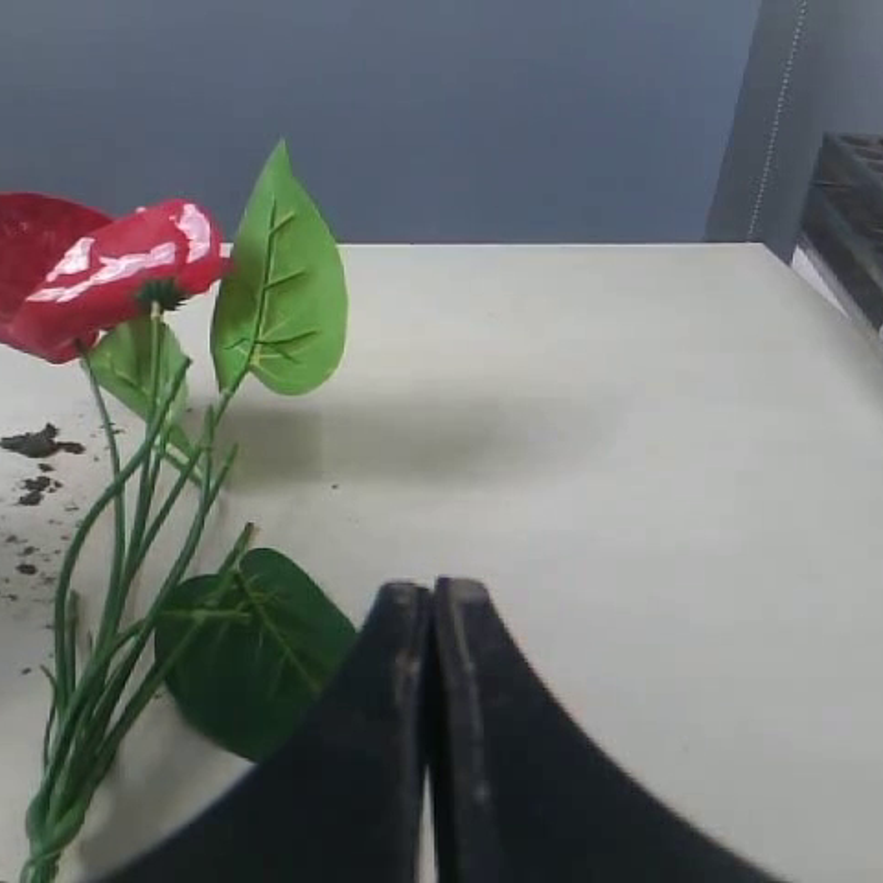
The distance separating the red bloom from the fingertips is 39.4 cm.
